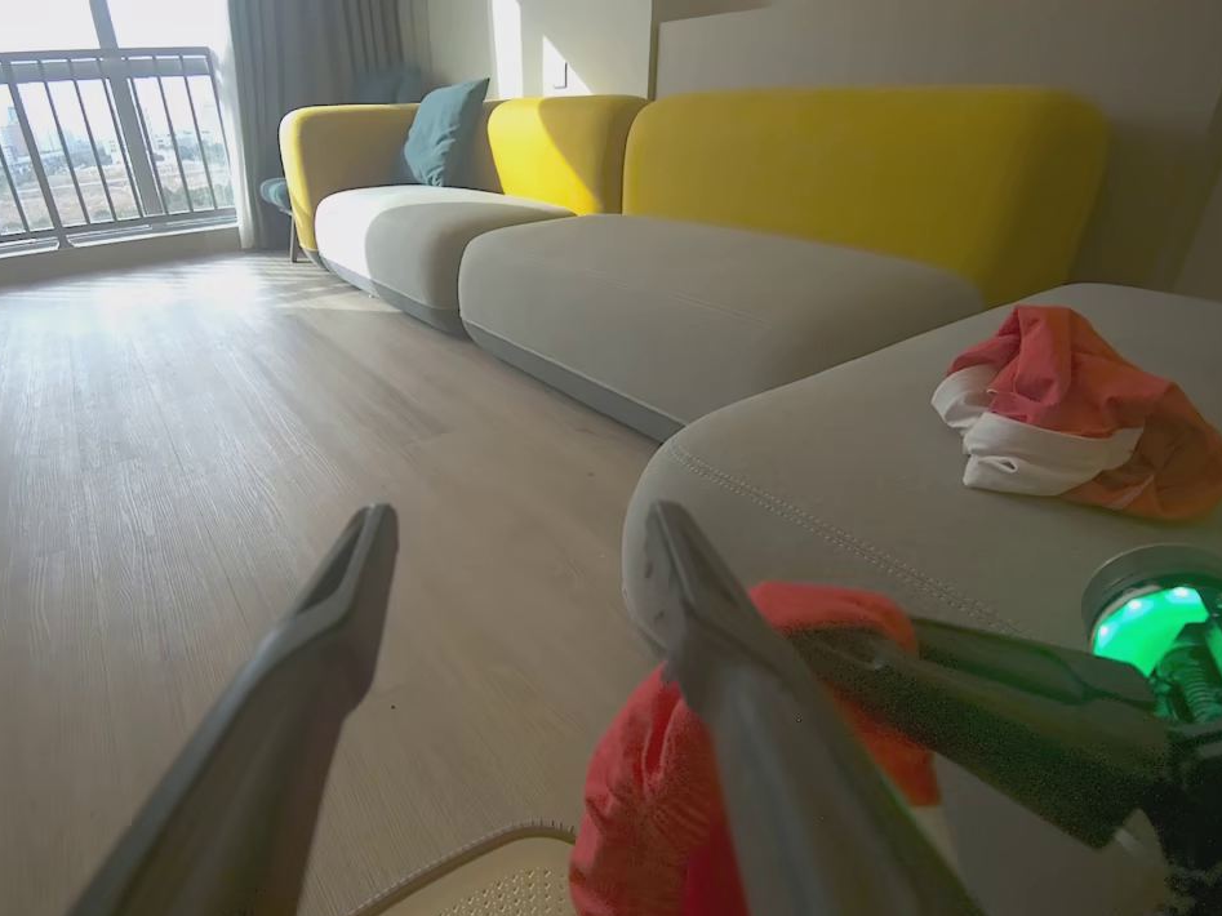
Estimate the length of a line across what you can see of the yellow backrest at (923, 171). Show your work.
Physical size: about 103.1 cm
Opposite edges: (652, 104), (1088, 212)
Apparent size = sqrt((1088 - 652)^2 + (212 - 104)^2) = 449 px
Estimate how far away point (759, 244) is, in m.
1.31
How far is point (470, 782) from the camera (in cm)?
66.7
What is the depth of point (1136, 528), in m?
0.43
